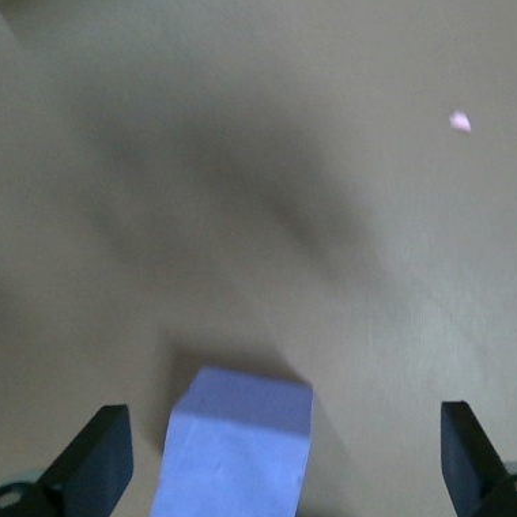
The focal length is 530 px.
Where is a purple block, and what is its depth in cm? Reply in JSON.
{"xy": [234, 467], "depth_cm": 22.4}
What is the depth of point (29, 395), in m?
0.272
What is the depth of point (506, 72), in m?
0.268
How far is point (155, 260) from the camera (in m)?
0.271
